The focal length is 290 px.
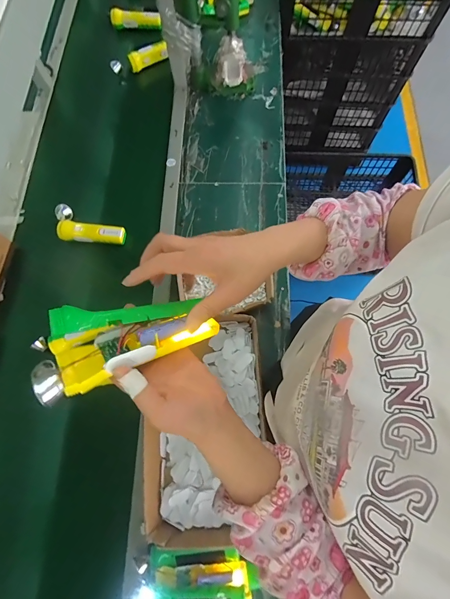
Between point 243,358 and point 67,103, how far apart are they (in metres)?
1.075

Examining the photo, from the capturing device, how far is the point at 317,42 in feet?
3.765

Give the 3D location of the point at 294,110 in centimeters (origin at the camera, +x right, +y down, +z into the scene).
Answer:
(33.4, -90.6, 140.8)

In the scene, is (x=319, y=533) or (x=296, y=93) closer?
(x=319, y=533)

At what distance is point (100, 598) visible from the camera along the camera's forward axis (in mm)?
1037

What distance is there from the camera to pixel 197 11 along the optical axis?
2.469ft

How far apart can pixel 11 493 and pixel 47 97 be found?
1.370m

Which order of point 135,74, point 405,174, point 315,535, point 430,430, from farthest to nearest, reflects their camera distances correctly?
point 405,174, point 135,74, point 315,535, point 430,430

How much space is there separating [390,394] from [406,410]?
0.015 meters

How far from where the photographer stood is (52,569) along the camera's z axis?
1005 mm

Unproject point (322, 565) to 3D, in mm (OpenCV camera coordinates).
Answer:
(95, 259, 287)

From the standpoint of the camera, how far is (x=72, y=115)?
1046 millimetres

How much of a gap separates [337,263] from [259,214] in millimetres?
488

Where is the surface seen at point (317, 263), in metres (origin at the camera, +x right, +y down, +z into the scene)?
(0.111, -0.044, 0.355)

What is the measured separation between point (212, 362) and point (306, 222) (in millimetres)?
406

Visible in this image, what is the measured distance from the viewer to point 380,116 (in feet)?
4.629

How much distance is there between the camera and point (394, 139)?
1.526m

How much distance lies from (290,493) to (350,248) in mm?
265

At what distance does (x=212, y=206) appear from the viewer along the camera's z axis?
2.630 feet

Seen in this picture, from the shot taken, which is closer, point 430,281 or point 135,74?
point 430,281

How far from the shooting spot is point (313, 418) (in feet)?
0.956

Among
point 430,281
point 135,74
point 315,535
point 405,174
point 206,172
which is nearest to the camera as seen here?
point 430,281
